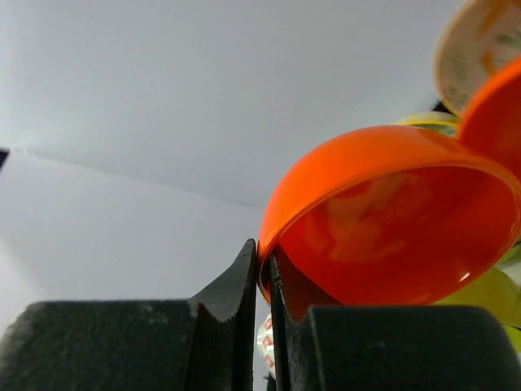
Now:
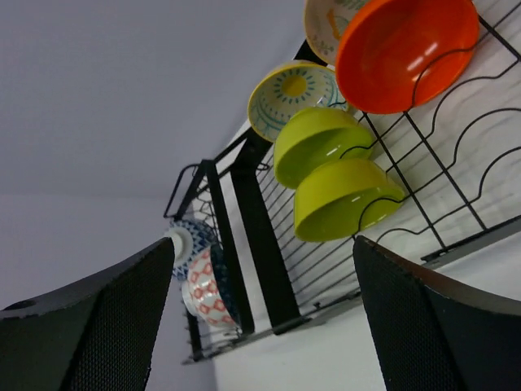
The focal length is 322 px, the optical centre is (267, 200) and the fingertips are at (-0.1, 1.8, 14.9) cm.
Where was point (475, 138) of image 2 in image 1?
out of view
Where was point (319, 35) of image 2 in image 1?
[461, 86]
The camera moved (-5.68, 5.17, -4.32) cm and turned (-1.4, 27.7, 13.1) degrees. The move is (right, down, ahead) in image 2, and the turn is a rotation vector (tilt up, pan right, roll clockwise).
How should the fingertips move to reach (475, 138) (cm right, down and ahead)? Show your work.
Same point in image 1: out of view, so can't triangulate
Estimated depth ~ 25.6 cm
Right of the camera ~ 16.9 cm
Down from the camera ~ -5.0 cm
From the fingertips = (right, down, depth) - fingertips = (16.9, -5.0, 25.6) - (-0.1, 1.8, 14.9) = (17.0, -6.8, 10.7) cm
Between the fingers? no
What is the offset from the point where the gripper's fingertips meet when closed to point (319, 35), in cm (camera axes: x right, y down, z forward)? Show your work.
Same point in image 1: (461, 86)
Lens distortion: small
Corrected for the turn = (461, 86) rotated by (1.4, -27.7, -13.1) degrees = (261, 73)
Parallax in x = 261 - 319 = -58 px
Pixels from centre = 261 - 267 = -6 px
Depth = (focal length * move right - pixels from centre * move ahead) / parallax = (322 * (-5.68) - (-6) * (-4.32)) / (-58) = (-1828.96 - 25.92) / (-58) = -1854.88 / (-58) = 32.0 cm
Right of the camera ~ 5.3 cm
Down from the camera ~ -16.6 cm
From the fingertips = (right, down, depth) - fingertips = (5.3, -16.6, 32.0) - (-0.1, 1.8, 14.9) = (5.4, -18.4, 17.1) cm
Between the fingers? no
